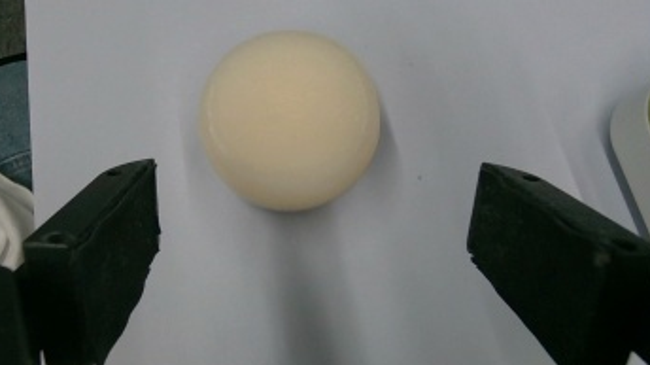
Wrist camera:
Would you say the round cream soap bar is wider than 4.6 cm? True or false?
True.

